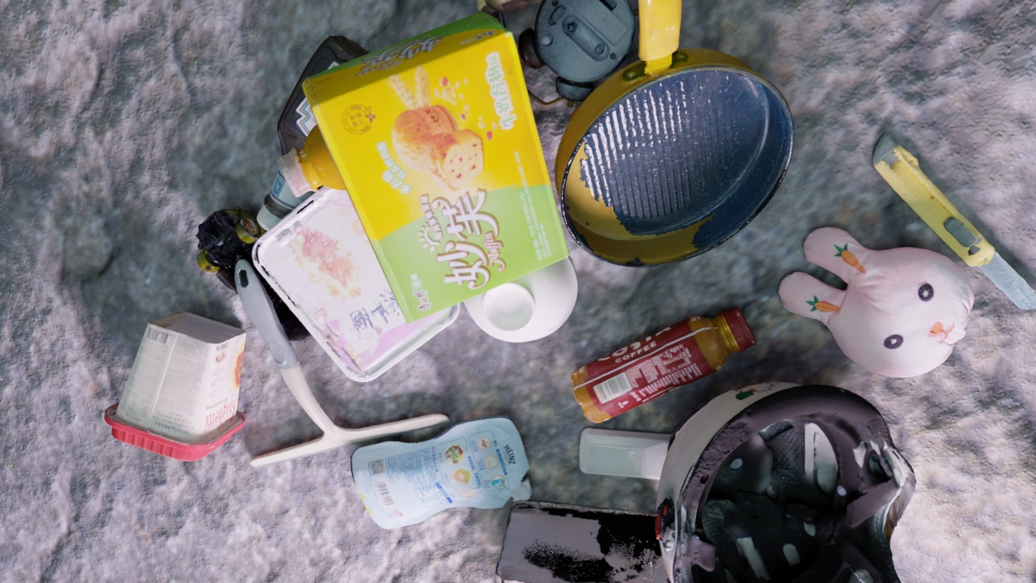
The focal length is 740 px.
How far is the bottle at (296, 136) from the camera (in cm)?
70.2
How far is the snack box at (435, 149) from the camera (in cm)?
60.8
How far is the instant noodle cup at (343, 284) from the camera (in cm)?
72.3
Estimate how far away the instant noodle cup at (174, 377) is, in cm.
77.7
